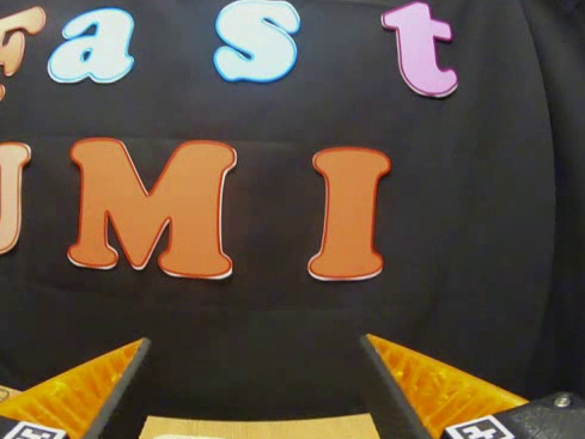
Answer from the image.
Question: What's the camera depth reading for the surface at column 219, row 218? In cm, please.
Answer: ~77.5 cm

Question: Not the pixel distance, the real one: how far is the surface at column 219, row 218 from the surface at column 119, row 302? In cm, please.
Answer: ~30.7 cm

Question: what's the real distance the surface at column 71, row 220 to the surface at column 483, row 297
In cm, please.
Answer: ~94.5 cm

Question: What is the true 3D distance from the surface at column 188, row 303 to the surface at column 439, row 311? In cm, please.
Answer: ~54.0 cm

